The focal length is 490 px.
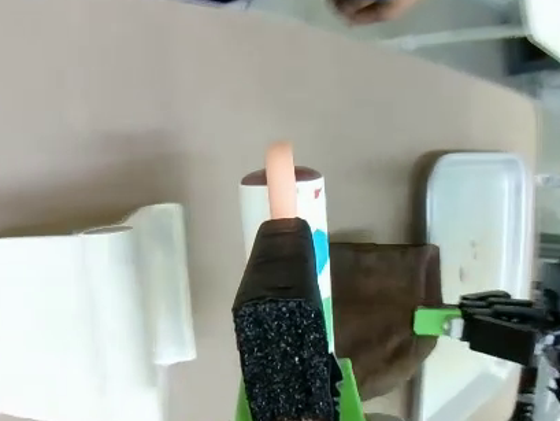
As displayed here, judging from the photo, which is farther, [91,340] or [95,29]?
[95,29]

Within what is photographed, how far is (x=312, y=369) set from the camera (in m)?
0.100

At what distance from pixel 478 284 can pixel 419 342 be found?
1.055 ft

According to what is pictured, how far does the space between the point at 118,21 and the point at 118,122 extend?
0.065 meters

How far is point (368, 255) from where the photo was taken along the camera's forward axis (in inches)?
14.60

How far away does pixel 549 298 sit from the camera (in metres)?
0.346

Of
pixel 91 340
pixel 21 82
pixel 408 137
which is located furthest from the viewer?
pixel 408 137

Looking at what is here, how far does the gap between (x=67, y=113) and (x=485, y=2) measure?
9.731ft

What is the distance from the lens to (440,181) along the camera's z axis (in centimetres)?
55.8

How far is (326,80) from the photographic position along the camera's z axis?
0.417 meters

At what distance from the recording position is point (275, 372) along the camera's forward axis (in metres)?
0.101

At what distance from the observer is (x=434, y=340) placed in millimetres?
400

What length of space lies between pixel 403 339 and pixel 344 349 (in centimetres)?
5.0

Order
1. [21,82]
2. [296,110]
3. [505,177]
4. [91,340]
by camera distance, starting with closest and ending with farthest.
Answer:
[91,340] < [21,82] < [296,110] < [505,177]

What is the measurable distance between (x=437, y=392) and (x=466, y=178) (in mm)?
284

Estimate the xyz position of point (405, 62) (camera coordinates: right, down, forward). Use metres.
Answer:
(0.133, -0.159, 0.502)

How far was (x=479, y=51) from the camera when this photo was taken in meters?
2.833

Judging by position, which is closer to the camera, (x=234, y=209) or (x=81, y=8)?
(x=81, y=8)

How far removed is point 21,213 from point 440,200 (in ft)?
1.493

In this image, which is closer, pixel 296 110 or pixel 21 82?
pixel 21 82

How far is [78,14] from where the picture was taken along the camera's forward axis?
0.875 ft

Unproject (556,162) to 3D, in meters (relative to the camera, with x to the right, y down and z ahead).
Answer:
(1.980, -0.390, 3.182)

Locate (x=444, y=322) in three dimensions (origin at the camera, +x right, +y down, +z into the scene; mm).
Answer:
(129, 85, 365)
